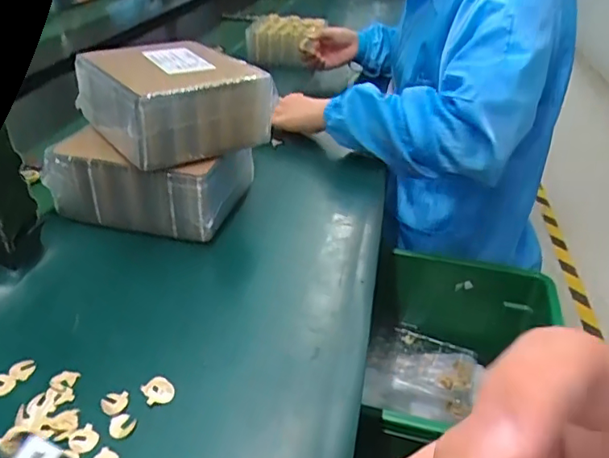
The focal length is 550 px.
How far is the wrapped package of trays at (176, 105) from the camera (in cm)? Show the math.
Endpoints: (76, 108), (275, 85)
Real size ≈ 20.4 cm
Size in pixels = √((275 - 76)² + (108 - 85)²) = 200 px
Distance = focal length · real size / size in pixels = 550 · 20.4 / 200 = 56.1 cm
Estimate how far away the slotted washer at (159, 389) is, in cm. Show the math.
Endpoints: (145, 400), (174, 388)
Real size ≈ 2.3 cm
Size in pixels = √((174 - 145)² + (400 - 388)²) = 31 px
Distance = focal length · real size / size in pixels = 550 · 2.3 / 31 = 40.8 cm
